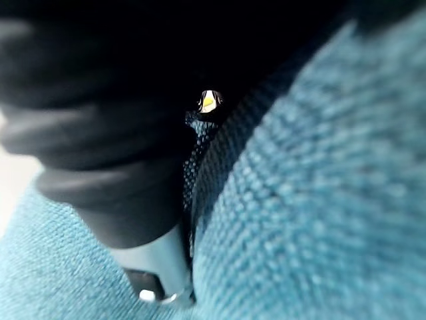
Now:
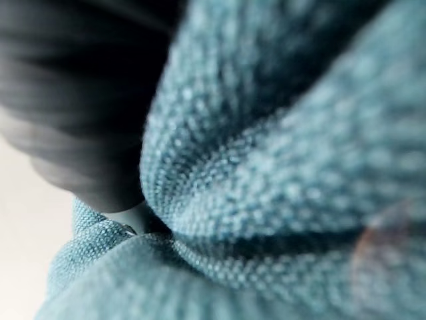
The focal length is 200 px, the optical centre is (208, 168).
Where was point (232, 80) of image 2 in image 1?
out of view
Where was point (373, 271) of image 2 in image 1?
out of view
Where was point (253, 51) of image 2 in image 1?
out of view
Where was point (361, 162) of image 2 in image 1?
out of view
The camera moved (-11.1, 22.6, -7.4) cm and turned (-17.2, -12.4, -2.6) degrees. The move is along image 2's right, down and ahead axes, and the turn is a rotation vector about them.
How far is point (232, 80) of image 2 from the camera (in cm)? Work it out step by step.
Match in image 1: out of view, so can't triangulate
Estimated depth ≈ 4.6 cm
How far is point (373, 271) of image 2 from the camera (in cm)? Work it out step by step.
Match in image 1: out of view, so can't triangulate
Estimated depth ≈ 4.3 cm
